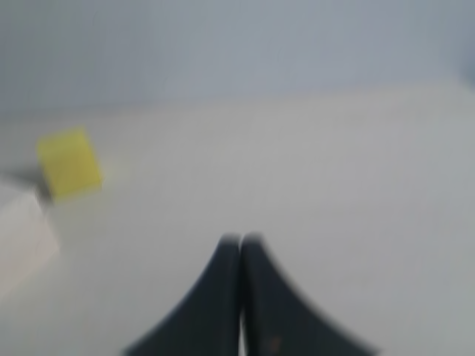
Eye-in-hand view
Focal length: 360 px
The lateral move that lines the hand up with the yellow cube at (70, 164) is 20 centimeters left.
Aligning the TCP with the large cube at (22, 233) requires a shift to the left.
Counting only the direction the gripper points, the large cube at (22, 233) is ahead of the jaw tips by 20 centimeters.
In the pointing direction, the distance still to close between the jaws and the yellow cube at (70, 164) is 33 centimeters.
